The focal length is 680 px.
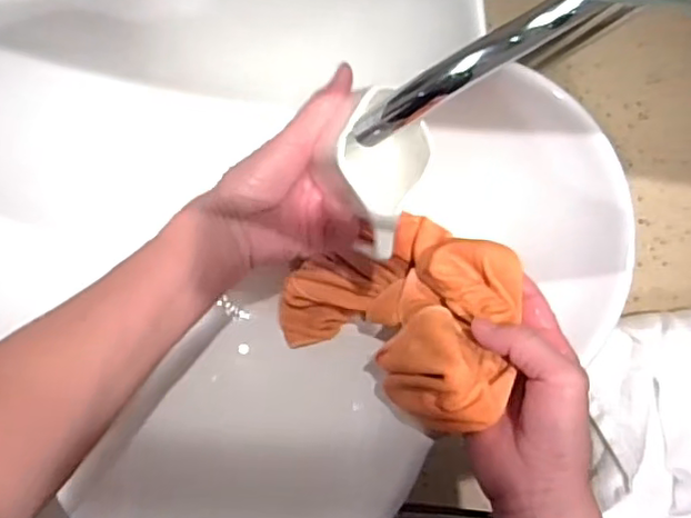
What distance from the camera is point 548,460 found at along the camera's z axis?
390 millimetres

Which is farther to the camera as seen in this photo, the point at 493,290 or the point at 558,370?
the point at 493,290

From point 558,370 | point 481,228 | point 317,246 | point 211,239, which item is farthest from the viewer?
point 481,228

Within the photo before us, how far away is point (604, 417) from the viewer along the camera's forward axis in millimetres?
609

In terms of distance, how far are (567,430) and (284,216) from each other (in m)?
0.235

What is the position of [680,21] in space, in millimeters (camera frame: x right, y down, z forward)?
(335, -237, 680)

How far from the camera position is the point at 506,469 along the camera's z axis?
1.328 ft

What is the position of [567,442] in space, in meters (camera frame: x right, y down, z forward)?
(0.126, 0.104, 0.387)

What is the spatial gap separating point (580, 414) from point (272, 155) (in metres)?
0.255

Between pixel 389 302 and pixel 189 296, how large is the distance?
0.508ft

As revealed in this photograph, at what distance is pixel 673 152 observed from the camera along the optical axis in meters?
0.681

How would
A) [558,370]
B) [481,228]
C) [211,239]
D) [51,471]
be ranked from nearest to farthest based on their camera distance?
1. [51,471]
2. [558,370]
3. [211,239]
4. [481,228]

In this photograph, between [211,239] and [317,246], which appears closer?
[211,239]

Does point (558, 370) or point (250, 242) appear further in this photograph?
point (250, 242)

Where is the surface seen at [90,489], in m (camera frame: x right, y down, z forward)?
(-0.173, 0.157, 0.463)

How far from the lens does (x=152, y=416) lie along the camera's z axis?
20.38 inches

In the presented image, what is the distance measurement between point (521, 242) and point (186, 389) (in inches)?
11.40

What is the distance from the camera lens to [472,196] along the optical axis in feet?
1.789

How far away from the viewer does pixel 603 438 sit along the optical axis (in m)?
0.607

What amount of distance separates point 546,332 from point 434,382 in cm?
8.2

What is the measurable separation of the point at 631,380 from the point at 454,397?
0.277 metres

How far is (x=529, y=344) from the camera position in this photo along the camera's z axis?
40.3 cm

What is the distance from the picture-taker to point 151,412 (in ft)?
1.706
